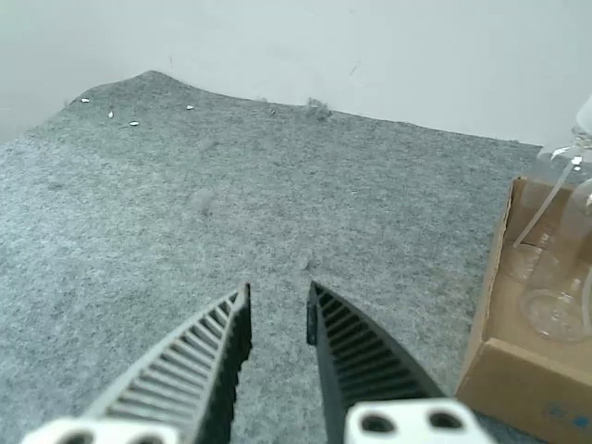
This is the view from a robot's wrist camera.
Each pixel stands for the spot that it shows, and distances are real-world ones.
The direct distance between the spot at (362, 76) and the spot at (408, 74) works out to 6 cm.
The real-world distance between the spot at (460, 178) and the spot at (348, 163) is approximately 11 cm.
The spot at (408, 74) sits 51 cm from the camera.
